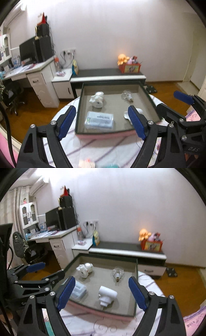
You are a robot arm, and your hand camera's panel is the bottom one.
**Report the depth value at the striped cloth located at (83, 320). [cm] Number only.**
17.2

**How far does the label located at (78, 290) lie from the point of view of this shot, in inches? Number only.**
9.0

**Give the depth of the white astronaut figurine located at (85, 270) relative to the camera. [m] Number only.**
0.305

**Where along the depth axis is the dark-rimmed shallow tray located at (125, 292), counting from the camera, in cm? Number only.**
24.2

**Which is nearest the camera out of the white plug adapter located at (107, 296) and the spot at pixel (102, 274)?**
white plug adapter located at (107, 296)

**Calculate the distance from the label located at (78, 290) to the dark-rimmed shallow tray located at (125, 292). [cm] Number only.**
15.5

